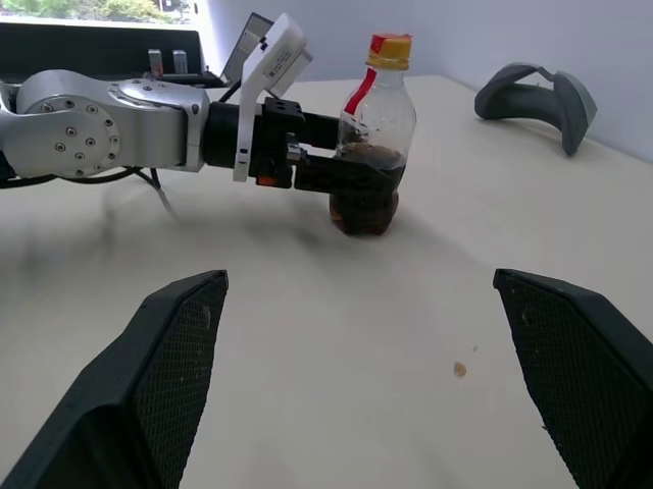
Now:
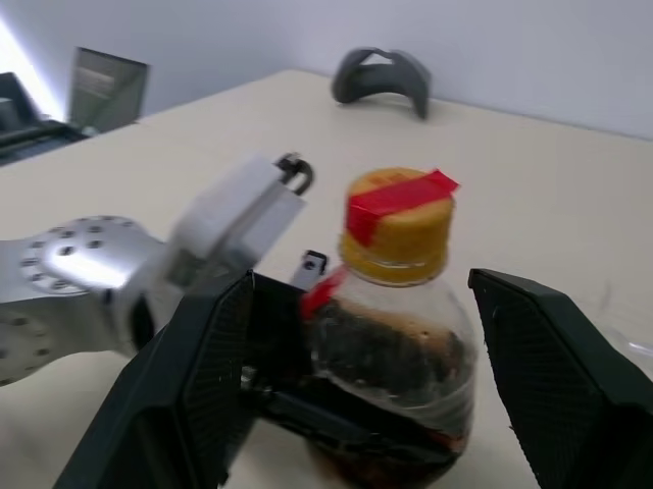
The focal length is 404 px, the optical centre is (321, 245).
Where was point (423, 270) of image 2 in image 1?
moved
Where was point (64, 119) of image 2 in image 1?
[219, 74]
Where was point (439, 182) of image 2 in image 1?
moved
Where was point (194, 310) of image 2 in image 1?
on the gripper
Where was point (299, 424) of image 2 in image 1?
moved
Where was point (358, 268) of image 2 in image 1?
moved
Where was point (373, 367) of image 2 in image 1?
moved
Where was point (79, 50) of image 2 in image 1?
[252, 14]
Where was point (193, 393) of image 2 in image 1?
on the gripper
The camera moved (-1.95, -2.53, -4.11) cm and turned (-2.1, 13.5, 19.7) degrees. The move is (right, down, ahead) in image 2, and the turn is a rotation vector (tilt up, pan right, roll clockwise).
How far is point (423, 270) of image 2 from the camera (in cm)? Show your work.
In image 1: it moved, so can't triangulate
Depth by eye ≈ 10.4 cm
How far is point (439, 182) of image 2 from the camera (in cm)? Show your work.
In image 1: it moved, so can't triangulate
Depth by eye ≈ 10.4 cm
